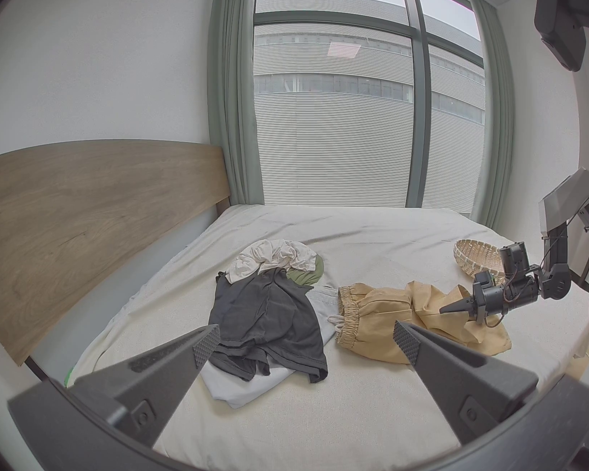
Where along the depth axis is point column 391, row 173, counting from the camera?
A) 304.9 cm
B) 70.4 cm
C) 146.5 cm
C
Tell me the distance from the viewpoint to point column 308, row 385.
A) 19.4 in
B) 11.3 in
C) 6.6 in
B
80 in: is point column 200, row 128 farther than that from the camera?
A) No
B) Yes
A
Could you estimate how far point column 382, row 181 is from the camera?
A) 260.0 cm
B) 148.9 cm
B
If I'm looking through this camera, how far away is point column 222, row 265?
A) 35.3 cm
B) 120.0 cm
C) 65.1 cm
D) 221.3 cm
C
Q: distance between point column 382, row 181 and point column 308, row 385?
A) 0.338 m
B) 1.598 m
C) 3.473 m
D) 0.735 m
B
